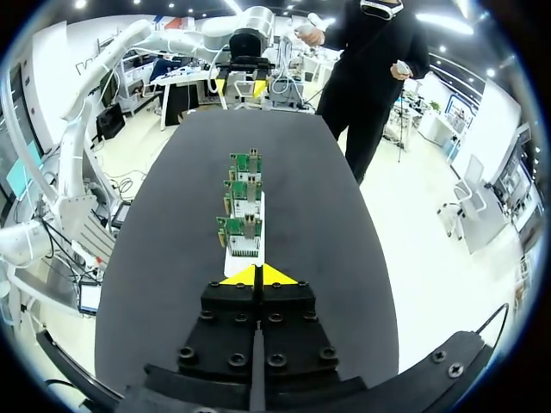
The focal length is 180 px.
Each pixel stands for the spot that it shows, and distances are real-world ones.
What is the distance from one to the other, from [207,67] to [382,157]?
2.49 metres

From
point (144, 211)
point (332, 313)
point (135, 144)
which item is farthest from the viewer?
point (135, 144)

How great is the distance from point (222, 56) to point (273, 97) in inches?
87.81

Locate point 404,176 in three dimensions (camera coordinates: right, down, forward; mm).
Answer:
(1780, -310, 1826)

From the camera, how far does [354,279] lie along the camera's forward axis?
0.33m

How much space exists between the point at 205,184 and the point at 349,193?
0.41 meters

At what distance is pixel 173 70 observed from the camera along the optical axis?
212.9 cm

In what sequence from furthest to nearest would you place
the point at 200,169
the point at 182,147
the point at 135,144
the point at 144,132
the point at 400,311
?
the point at 144,132, the point at 135,144, the point at 400,311, the point at 182,147, the point at 200,169

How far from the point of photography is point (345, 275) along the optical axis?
337 millimetres

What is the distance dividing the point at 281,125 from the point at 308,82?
14.974 feet

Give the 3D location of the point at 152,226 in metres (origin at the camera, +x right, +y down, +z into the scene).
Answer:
(-0.280, 0.064, 0.390)

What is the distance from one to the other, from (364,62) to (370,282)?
3.026ft

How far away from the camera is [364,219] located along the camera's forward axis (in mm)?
430

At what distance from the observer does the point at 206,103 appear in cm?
261.7

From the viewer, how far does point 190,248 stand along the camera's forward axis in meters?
0.36

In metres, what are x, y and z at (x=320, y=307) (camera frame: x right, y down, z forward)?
(0.106, 0.205, 0.295)

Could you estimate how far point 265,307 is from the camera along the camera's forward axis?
0.07 metres

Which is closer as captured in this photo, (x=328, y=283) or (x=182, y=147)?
(x=328, y=283)

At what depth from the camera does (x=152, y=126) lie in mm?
2243

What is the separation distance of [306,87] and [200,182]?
14.242 feet

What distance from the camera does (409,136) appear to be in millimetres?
2219

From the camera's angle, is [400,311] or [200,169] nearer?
[200,169]

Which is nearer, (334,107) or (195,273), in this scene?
(195,273)
